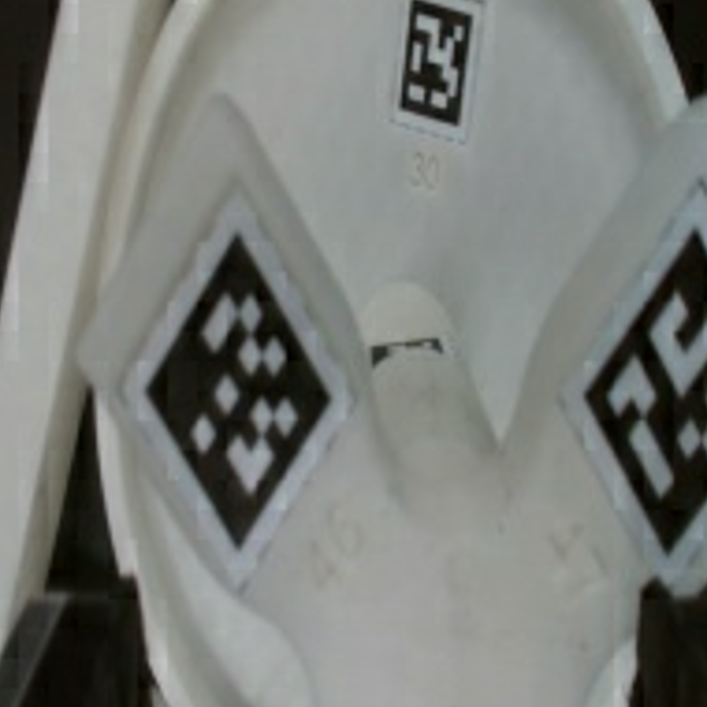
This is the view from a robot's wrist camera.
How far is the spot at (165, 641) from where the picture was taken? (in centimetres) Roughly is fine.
Roughly 21 centimetres.
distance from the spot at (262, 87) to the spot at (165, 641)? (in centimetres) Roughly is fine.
Approximately 12 centimetres.
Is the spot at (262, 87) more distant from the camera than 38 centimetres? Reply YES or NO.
NO
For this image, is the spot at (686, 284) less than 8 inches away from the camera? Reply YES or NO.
YES
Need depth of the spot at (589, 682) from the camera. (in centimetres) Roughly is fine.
Roughly 9 centimetres.
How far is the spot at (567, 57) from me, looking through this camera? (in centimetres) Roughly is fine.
About 19 centimetres.
